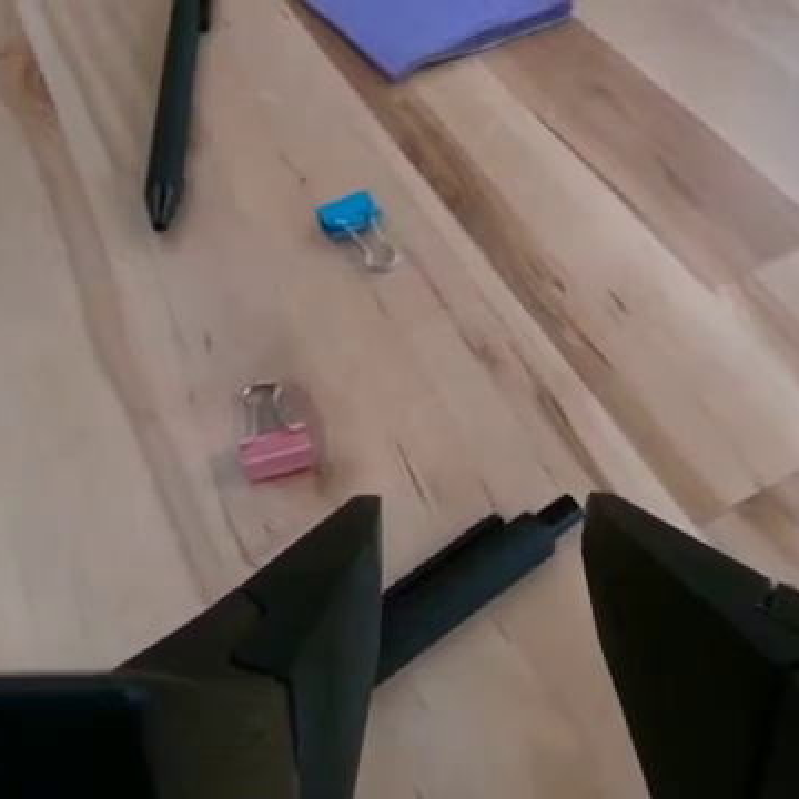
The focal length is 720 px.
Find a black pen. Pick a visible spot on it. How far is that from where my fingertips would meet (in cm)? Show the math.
Where the fingertips would meet: pixel (497, 525), depth ≈ 10.9 cm
Black pen: pixel (469, 575), depth ≈ 13.4 cm
Forward = object depth - fingertip depth = 13.4 - 10.9 = 2.5 cm
Right of the fingertips ≈ -0.3 cm
Down from the fingertips ≈ 1.4 cm
Total distance = √(forward² + right² + down²) = √(2.5² + (-0.3)² + 1.4²) = 2.9 cm
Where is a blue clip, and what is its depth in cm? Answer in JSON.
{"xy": [351, 214], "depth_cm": 19.0}
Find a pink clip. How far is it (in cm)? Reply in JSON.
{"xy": [274, 451], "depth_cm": 15.2}
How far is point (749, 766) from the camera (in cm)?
6.3
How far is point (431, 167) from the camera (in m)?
0.209
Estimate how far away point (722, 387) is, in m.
0.164
